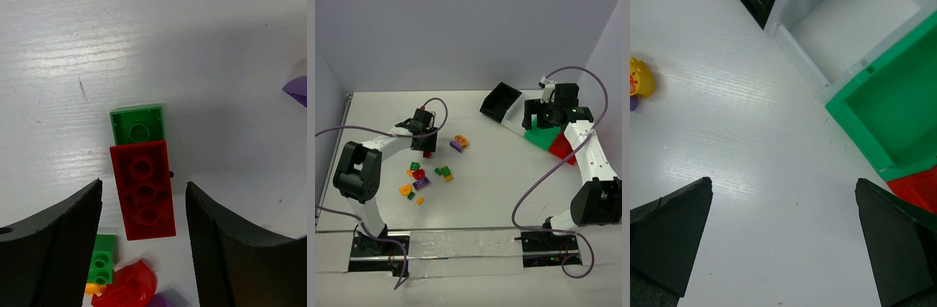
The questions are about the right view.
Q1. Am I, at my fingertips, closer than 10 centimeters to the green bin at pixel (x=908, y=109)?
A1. No

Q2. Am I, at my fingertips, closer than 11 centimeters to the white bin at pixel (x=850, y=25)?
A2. No

